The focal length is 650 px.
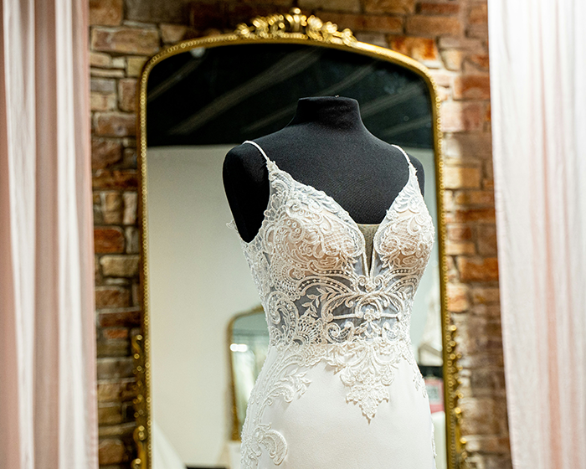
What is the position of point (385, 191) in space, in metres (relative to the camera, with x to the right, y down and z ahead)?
(0.19, -0.09, 1.35)

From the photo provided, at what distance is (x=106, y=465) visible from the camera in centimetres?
214

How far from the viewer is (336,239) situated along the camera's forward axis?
1.25 metres

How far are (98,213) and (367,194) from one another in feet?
3.87

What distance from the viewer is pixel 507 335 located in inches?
90.4

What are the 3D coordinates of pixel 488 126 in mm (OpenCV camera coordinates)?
(762, -423, 2521)

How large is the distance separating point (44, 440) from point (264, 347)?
728 millimetres

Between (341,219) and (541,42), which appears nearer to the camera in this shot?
(341,219)

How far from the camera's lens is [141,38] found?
2.24m

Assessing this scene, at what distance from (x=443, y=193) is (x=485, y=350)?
24.5 inches

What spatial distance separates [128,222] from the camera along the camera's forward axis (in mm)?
2195

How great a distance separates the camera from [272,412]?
1.23 metres

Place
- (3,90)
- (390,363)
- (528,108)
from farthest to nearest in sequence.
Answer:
(528,108), (3,90), (390,363)

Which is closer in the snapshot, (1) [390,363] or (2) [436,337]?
(1) [390,363]

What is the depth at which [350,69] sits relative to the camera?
2340 millimetres

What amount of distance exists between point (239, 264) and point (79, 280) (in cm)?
51

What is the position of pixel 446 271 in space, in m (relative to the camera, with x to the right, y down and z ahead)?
(0.56, 0.14, 2.37)

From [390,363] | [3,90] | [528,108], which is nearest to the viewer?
[390,363]

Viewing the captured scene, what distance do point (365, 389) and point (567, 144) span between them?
1.45m

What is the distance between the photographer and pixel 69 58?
2.03m

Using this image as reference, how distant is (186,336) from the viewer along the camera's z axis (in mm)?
2137

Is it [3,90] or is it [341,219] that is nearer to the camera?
[341,219]

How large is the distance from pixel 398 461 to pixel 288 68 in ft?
4.85
